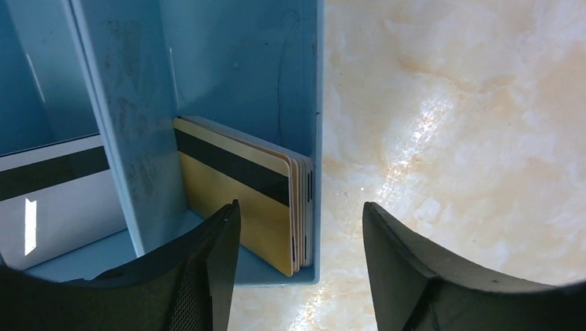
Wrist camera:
By my estimate, the spot at pixel (113, 55) is 11.7 cm from the camera.
Of the spot at pixel (129, 119) and the spot at pixel (329, 258), the more remote from the camera is the spot at pixel (329, 258).
The nearer to the camera, of the spot at pixel (576, 128) and the spot at pixel (263, 197), is the spot at pixel (263, 197).
From the viewpoint of this photo, the spot at pixel (173, 233) is 16.6 cm away.
Along the camera's viewing axis, the spot at pixel (221, 193) is 16.3 cm out.
The distance of the spot at pixel (173, 233) from the spot at pixel (221, 193) is about 3.2 cm.
